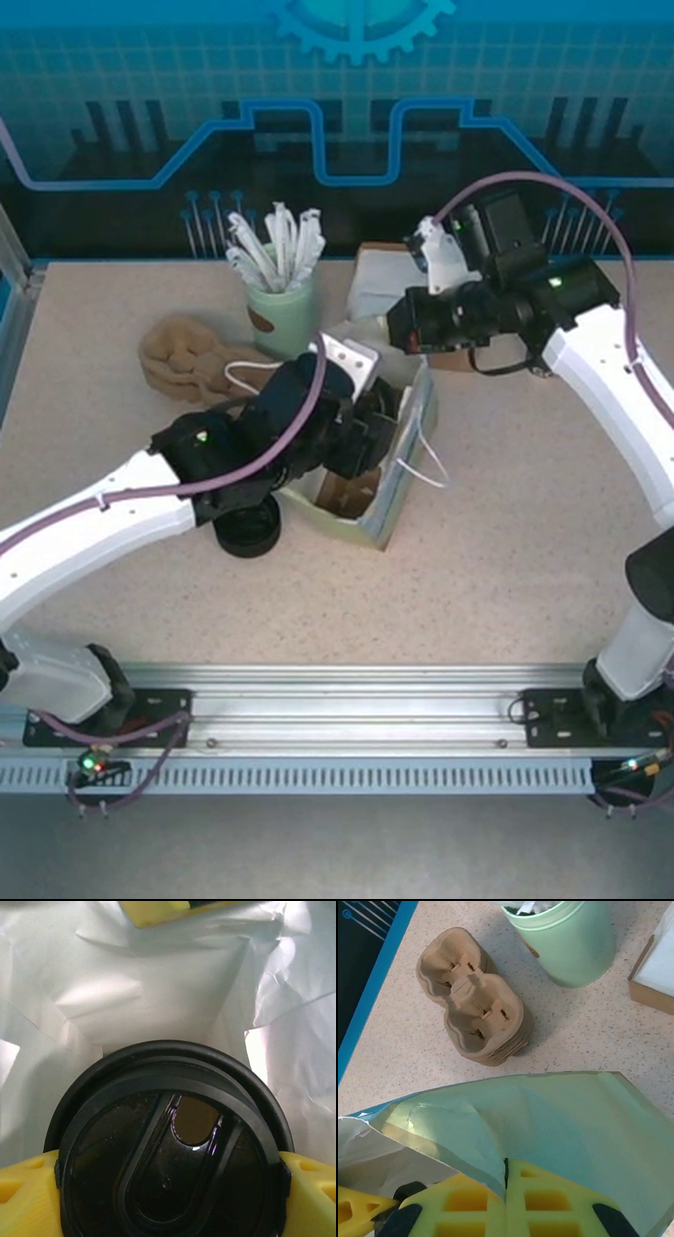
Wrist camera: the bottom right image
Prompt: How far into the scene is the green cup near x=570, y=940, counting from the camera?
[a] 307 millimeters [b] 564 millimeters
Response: a

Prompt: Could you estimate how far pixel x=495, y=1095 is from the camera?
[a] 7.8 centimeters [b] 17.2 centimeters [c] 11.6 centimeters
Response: c

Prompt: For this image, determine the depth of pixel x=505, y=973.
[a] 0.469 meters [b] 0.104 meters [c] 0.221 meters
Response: a

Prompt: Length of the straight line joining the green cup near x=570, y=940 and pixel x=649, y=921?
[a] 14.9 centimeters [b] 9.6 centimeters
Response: a

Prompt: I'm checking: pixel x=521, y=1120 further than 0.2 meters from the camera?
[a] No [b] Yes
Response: a

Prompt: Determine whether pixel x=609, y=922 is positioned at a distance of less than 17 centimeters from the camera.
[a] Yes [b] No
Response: b

